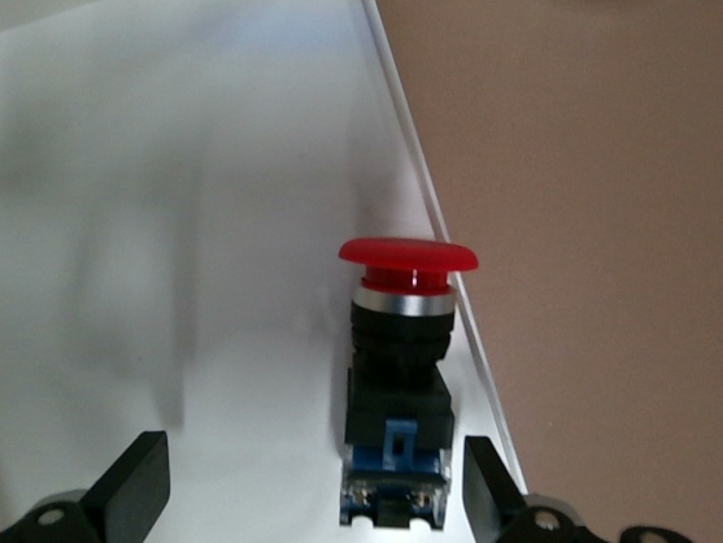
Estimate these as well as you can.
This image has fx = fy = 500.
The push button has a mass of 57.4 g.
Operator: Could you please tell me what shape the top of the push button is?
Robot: It is a wide, rounded mushroom-like cap.
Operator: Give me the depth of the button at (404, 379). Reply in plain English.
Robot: The z-distance from the camera to the button at (404, 379) is 13.8 cm.
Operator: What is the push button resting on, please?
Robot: A white surface
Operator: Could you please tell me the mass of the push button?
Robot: 57.4 g
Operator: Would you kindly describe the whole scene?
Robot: A push button with a red cap, a silver collar and a black and blue body lies on a smooth white surface. The dark gripper fingers show at the lower left and lower right. A plain brown area fills the right side beyond the white surface's edge.
